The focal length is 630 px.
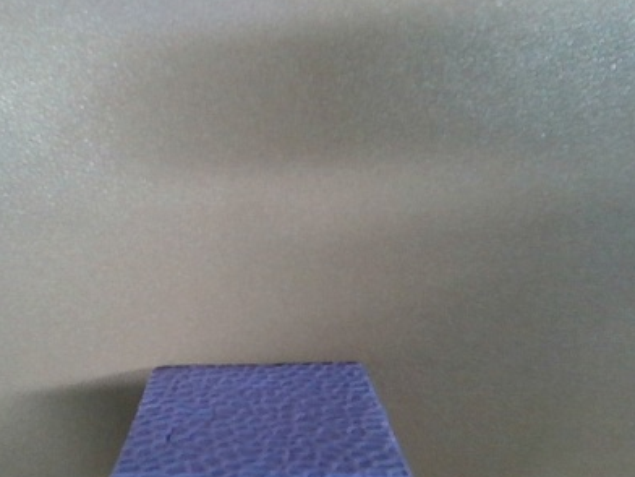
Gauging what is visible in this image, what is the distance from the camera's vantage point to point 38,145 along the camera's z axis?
0.156 m

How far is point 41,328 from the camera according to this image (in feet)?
0.540

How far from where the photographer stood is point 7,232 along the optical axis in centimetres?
15.8

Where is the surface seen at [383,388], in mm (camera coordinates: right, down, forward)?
(19, 43, 181)

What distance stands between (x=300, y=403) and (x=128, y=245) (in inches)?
2.40

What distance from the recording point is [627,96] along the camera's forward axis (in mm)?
172

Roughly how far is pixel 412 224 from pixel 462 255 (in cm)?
1.7

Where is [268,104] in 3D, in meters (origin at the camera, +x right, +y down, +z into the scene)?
(-0.013, -0.033, 0.161)

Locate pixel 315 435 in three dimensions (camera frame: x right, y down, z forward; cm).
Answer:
(-0.1, 4.4, 13.9)

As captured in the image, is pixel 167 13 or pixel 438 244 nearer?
pixel 167 13

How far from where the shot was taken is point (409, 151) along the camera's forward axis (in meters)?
0.168

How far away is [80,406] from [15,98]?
8.5 cm

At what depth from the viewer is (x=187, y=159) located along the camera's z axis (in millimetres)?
161

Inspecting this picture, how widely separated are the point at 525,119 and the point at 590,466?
10.8 centimetres

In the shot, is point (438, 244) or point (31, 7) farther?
point (438, 244)

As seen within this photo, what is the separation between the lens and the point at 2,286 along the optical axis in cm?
16.1

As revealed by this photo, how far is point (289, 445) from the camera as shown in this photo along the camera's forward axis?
134 mm

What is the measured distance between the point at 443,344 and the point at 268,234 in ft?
0.194

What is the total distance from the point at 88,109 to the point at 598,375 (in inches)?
6.32

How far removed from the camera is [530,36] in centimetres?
16.6

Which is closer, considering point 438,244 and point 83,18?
point 83,18
